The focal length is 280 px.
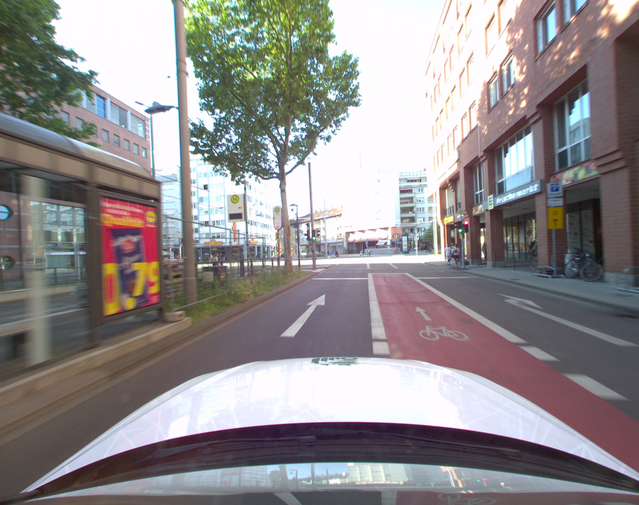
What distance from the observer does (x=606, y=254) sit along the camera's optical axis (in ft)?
29.5

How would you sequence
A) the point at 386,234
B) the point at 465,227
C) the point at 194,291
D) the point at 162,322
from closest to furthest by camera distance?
the point at 162,322, the point at 194,291, the point at 465,227, the point at 386,234

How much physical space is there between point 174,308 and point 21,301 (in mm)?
10295

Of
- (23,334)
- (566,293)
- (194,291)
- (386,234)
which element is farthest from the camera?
(386,234)

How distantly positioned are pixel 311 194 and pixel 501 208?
42.7 feet

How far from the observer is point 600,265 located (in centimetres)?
964

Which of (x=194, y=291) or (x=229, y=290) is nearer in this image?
(x=194, y=291)

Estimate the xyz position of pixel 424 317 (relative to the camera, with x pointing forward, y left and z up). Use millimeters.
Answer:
(6259, -2366, -1424)

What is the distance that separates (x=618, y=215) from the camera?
336 inches

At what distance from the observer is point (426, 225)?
77.6 metres

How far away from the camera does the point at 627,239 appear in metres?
8.27

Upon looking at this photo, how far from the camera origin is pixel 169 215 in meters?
5.52

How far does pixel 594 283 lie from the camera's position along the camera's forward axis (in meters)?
9.14

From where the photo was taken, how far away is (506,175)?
16450 millimetres

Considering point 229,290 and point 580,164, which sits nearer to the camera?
point 229,290

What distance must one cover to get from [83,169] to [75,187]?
6.48ft

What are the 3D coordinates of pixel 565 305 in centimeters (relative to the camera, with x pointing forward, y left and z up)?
(692, -621, -132)

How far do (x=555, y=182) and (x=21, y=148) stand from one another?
15.0 m

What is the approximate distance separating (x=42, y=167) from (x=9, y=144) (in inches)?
13.4

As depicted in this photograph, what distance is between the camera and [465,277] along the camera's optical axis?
1364 centimetres

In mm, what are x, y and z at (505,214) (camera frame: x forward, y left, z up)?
(21176, -14293, 2876)

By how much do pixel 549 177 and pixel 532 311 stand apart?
343 inches

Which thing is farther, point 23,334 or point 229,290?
point 229,290
